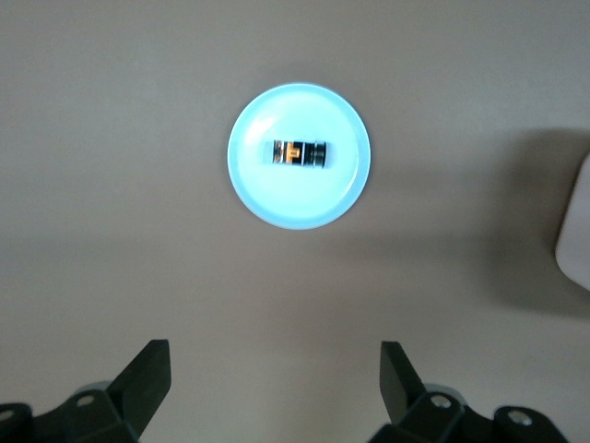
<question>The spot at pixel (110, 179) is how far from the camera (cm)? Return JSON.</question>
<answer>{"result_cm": 49.5}</answer>
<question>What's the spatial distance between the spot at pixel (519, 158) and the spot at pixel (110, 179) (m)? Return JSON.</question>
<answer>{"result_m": 0.557}</answer>
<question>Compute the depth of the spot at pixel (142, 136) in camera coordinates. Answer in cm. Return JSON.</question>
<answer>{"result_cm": 48.1}</answer>
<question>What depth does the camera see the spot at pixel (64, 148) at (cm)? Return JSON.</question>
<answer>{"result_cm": 48.7}</answer>
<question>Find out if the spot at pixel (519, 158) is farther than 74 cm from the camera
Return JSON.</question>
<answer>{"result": false}</answer>
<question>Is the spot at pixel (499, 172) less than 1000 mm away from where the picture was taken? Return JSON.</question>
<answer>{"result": true}</answer>
